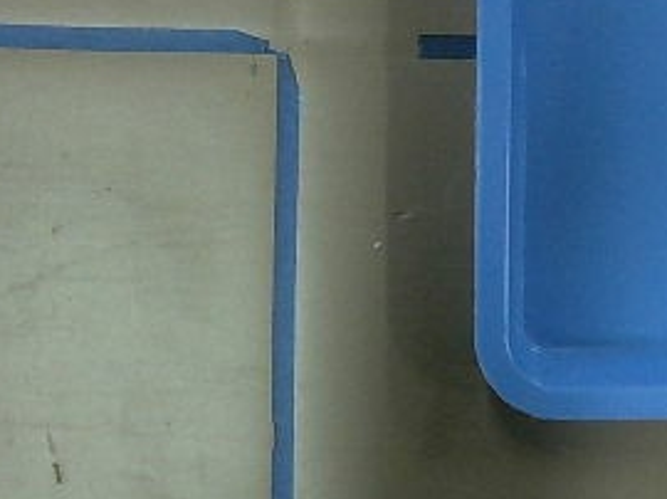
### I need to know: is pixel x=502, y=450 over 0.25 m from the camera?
Yes

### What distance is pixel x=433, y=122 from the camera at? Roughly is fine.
0.50 m

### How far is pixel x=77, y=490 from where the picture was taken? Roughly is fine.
0.53 m

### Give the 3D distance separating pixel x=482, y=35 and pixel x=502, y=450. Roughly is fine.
0.19 m

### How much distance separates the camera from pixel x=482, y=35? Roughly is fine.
0.46 m

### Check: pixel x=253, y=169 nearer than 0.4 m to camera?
No

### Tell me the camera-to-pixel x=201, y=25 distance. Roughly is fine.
0.50 m

